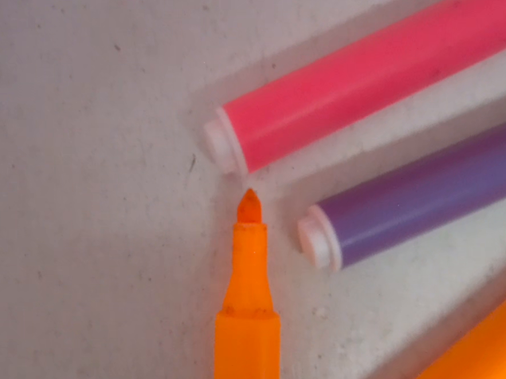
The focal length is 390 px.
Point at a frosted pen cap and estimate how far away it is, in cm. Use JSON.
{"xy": [319, 241], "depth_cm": 8.3}
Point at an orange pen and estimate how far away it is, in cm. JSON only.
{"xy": [498, 358], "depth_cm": 8.5}
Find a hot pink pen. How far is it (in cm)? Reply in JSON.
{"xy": [495, 15], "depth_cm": 8.1}
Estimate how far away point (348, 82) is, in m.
0.081
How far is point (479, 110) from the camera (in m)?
0.092
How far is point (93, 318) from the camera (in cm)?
9.6
